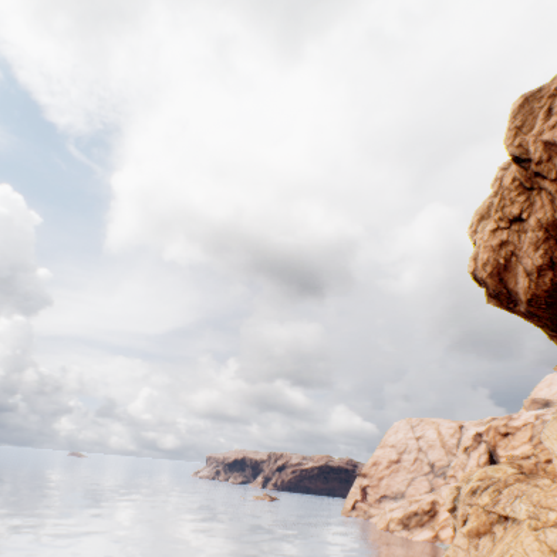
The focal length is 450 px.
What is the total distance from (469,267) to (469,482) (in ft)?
214

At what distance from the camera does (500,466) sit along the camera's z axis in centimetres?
8026

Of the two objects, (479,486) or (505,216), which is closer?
(505,216)

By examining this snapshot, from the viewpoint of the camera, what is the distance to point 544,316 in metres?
25.0

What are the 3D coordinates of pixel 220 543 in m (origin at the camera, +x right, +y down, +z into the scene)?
(-8.78, 40.02, 62.79)

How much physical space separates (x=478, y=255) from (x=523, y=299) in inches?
177

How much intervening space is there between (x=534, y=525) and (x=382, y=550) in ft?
72.1

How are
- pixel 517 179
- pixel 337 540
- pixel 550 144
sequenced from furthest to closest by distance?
pixel 337 540, pixel 517 179, pixel 550 144

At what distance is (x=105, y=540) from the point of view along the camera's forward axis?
55754 mm

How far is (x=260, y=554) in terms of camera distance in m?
58.5

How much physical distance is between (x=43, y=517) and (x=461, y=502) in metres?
71.2

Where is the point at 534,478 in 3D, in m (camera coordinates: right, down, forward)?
(40.93, 33.28, 77.22)

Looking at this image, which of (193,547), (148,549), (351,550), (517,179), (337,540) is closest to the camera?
(517,179)

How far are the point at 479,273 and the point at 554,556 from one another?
177 feet

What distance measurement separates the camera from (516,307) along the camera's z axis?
1016 inches

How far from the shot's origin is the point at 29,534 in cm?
5367

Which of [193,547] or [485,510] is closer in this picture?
[193,547]

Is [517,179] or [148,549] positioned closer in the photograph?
[517,179]

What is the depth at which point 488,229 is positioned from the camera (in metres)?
27.4

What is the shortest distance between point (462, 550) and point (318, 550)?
74.2 ft

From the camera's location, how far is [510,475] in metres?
77.8

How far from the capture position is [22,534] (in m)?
53.2

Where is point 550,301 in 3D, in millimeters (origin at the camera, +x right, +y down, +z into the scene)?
(12674, 1445, 24041)
